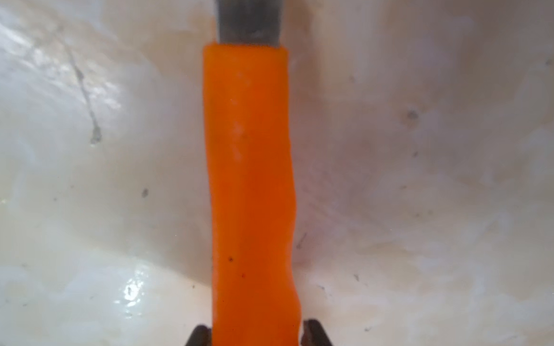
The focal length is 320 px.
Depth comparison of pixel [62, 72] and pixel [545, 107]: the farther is pixel [545, 107].
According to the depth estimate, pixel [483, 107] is 0.090 metres from the camera.
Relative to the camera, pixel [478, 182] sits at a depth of 0.104 metres.
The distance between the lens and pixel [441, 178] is 0.100 metres.
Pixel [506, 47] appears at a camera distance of 0.082 metres.
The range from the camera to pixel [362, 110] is 0.084 metres.
